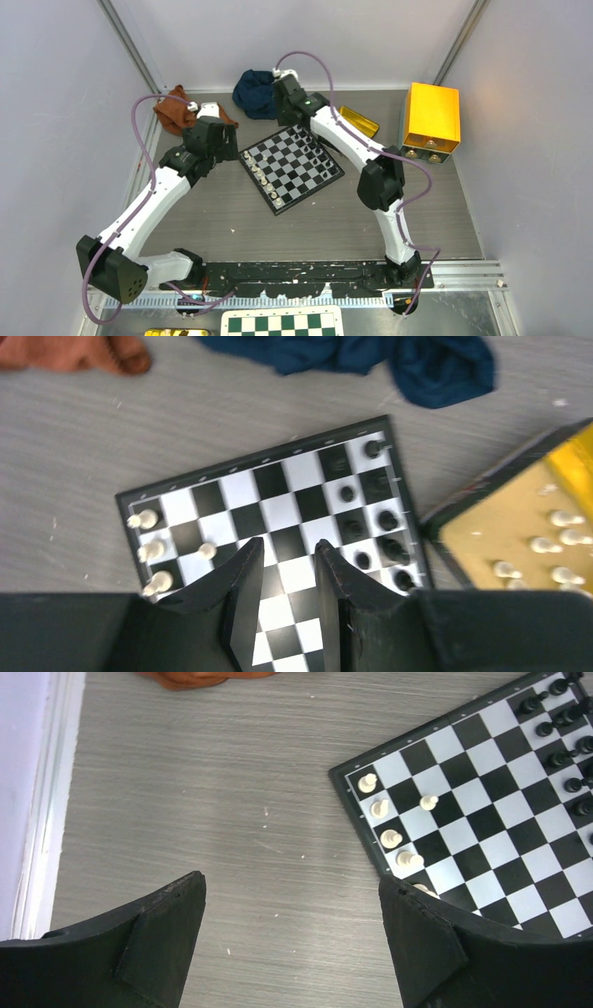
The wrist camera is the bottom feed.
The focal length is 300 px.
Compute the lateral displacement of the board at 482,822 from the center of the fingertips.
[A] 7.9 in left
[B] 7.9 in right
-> B
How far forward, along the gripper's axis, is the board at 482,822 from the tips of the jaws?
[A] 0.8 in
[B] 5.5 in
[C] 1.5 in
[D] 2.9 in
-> B
